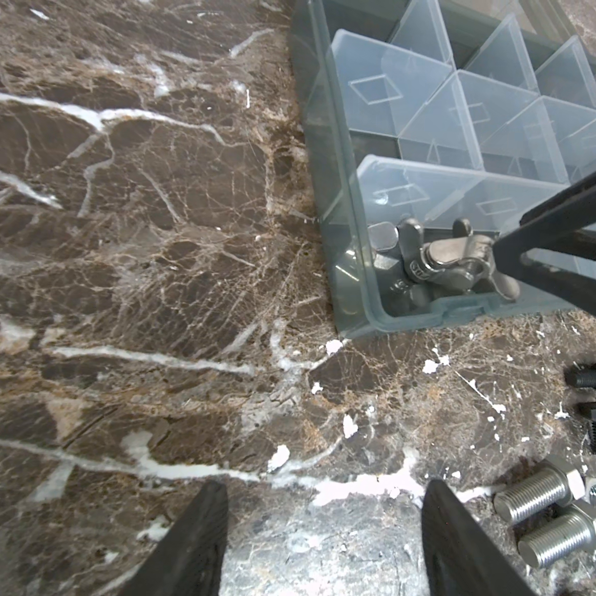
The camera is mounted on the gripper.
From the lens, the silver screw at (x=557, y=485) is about 198 mm away.
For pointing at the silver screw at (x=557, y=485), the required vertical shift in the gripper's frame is down.
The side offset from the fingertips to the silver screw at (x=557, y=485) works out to 135 mm to the right.
